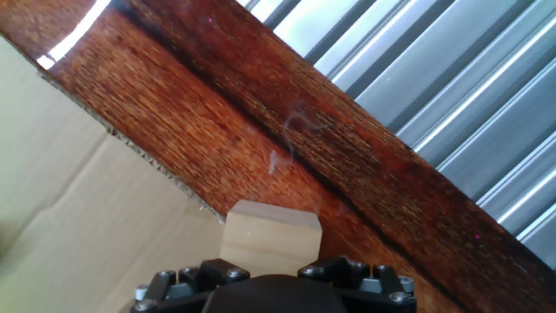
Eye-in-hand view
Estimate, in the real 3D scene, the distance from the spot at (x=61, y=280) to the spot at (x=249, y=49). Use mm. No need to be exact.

240 mm or so.

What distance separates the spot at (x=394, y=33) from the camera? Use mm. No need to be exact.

Around 286 mm.

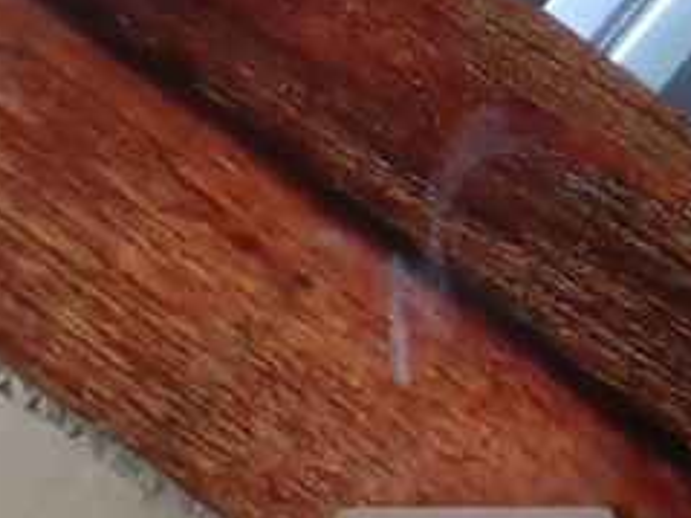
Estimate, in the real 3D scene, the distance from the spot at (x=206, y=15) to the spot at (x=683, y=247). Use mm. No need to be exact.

114 mm or so.

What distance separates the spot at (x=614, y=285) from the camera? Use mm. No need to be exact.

Around 279 mm.

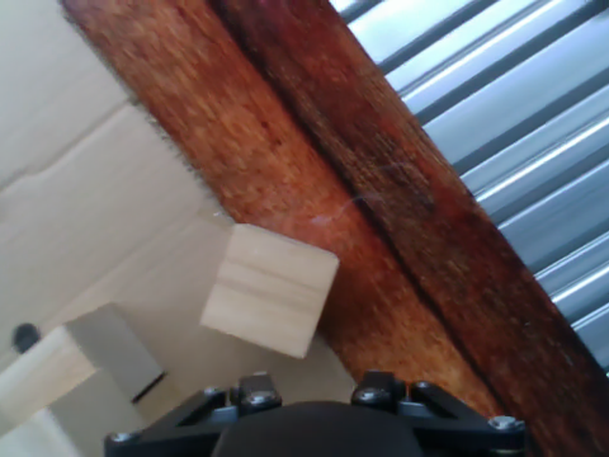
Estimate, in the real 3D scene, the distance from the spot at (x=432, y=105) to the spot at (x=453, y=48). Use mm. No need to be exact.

37 mm or so.

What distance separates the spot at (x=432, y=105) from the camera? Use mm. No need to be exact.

Around 359 mm.

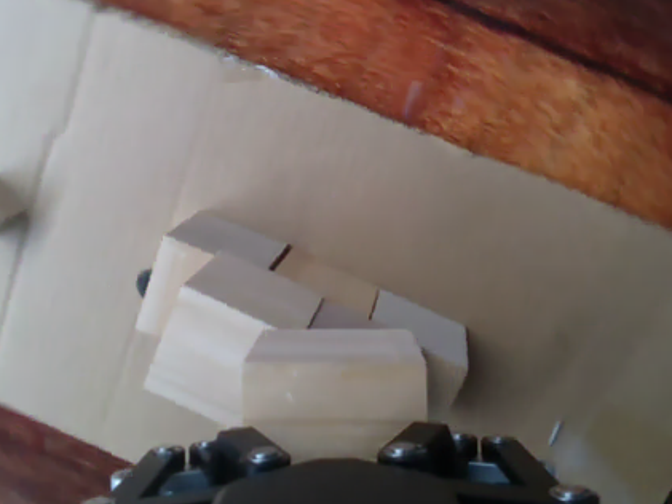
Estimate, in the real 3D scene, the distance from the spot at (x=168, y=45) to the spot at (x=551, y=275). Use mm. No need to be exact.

262 mm or so.

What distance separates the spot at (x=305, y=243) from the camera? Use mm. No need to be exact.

Around 441 mm.

